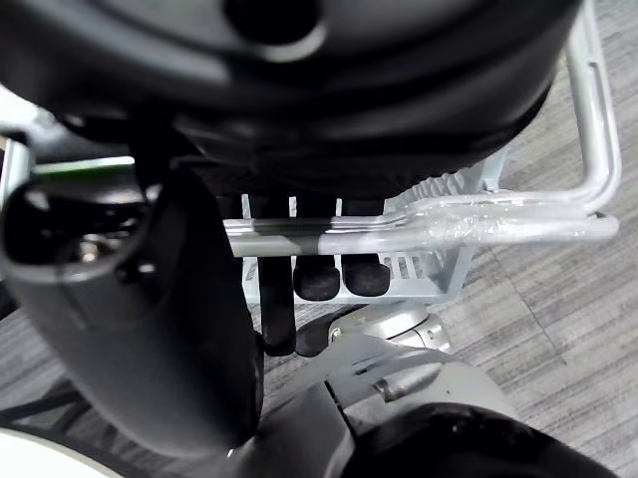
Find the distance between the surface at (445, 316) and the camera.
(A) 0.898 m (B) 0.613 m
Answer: (B)
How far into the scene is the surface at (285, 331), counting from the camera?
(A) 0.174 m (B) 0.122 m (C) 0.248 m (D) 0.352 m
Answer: (B)
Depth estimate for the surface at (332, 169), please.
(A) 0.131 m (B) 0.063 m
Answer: (B)
